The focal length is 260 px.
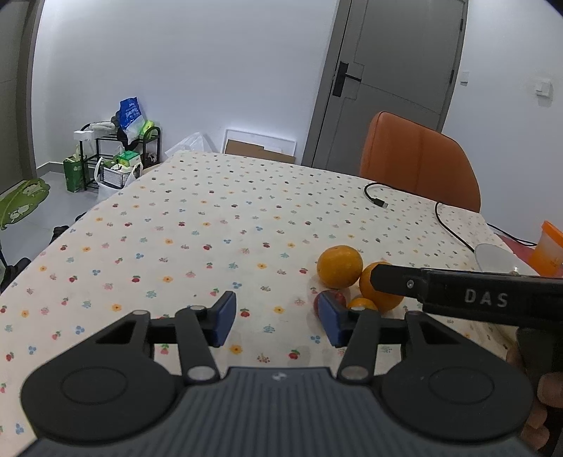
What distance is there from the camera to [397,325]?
8.7 cm

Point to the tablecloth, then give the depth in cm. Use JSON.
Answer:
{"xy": [197, 225], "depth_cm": 26.0}

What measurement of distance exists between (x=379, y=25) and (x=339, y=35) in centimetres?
28.0

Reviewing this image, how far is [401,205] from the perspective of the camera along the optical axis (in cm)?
43.1

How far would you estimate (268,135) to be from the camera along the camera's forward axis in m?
1.62

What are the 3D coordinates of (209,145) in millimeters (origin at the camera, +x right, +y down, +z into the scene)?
(-437, -559, 1530)

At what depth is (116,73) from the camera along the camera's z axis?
137.6 cm

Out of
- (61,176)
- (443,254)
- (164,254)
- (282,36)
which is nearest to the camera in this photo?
(164,254)

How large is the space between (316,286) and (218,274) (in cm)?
8.3

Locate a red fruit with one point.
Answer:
[338,298]

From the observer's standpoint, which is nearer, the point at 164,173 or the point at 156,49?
the point at 164,173

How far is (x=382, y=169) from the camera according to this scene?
1.863ft

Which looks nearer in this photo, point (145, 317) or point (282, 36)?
point (145, 317)

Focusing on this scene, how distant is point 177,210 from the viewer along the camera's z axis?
0.28m

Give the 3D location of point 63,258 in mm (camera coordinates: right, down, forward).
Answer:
(-190, 21, 172)

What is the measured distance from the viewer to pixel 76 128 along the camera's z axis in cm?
158.0

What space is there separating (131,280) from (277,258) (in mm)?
130

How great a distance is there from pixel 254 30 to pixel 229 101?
51.3 centimetres

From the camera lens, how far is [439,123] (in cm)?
143.9
